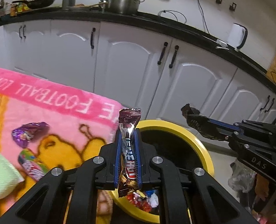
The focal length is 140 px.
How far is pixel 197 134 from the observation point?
2.975 feet

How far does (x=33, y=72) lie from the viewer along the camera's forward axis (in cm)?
91.5

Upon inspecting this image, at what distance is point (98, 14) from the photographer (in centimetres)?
54.2

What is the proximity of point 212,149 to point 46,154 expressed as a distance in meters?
1.162

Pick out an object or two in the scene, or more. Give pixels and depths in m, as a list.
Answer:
- brown snack-bar wrapper (129,156): 0.101 m
- pink blanket (56,103): 0.268 m

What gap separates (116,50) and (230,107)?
771 millimetres

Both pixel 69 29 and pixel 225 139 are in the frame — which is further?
pixel 69 29

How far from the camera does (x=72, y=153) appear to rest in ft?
0.653

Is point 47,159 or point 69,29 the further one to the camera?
point 69,29

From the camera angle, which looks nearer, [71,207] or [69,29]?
[71,207]

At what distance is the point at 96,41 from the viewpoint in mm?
654

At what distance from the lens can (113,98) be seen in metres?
0.878

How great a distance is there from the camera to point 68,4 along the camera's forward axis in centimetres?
76.1

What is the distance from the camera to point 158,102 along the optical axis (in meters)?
0.817

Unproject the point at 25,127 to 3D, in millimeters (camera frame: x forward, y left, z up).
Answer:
(171, 194, -32)

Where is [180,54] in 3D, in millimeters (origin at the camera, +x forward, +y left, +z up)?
(605, -216, 284)

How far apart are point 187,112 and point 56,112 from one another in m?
0.254

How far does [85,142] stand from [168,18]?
1087 millimetres
